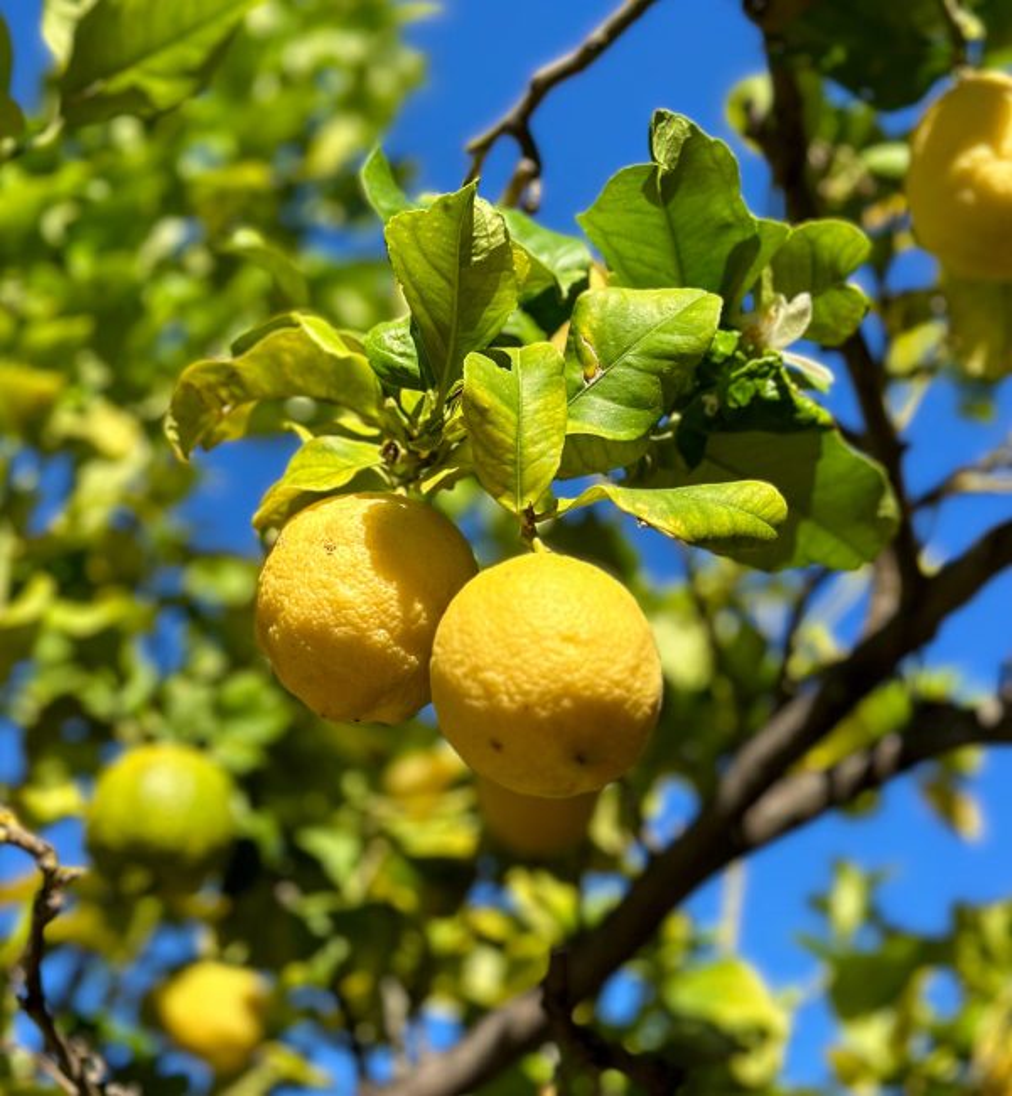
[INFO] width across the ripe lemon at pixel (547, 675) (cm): 6.3
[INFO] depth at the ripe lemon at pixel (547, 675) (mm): 578
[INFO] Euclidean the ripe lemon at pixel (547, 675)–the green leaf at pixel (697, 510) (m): 0.066
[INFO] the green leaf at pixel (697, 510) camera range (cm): 59.8
